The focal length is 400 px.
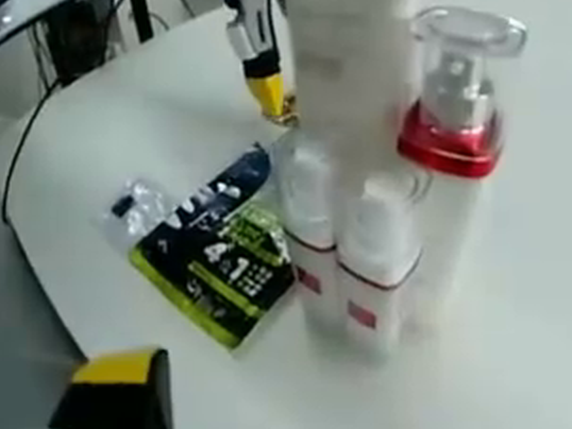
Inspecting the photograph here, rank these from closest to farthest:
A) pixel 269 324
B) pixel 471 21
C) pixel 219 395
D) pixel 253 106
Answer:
pixel 471 21, pixel 219 395, pixel 269 324, pixel 253 106

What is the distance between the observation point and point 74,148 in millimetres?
391

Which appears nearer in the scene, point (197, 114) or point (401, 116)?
point (401, 116)

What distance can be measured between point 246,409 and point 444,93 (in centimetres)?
18.0

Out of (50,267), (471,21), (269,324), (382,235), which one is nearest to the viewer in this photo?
(471,21)

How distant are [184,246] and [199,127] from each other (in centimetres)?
15.1

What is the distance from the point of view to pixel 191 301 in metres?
0.244

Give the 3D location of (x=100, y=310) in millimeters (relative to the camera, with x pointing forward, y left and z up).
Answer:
(248, 131, -67)

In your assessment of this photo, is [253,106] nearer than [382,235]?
No

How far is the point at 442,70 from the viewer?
11.3 cm

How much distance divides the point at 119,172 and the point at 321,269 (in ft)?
0.840

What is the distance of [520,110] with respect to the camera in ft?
1.100

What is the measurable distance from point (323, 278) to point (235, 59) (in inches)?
15.24

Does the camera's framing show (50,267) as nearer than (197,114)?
Yes

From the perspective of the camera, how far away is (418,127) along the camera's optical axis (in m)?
0.131

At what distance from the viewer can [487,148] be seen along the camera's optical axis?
0.120m

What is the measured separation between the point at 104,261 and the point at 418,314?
222mm

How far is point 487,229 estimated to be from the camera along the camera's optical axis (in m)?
0.247

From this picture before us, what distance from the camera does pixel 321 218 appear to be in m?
0.150

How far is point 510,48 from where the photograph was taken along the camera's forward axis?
95mm

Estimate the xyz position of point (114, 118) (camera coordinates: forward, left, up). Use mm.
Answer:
(422, 204, 103)

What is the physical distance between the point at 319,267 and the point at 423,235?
0.153 feet

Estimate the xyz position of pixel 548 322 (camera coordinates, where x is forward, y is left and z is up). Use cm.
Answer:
(19.2, -15.0, -6.9)
